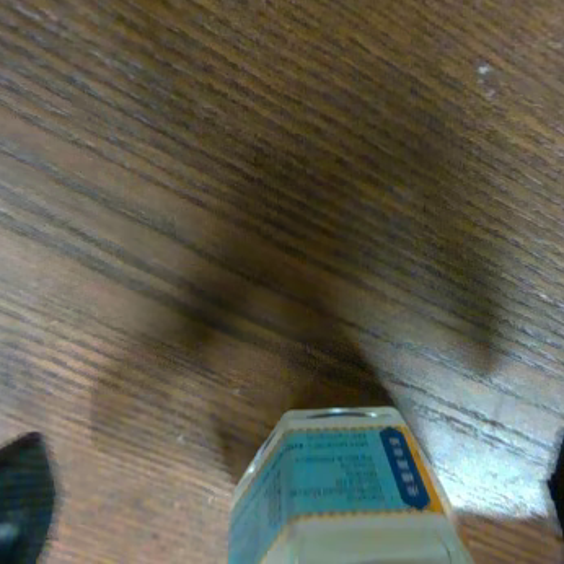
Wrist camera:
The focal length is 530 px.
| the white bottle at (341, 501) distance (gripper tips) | 14 mm |
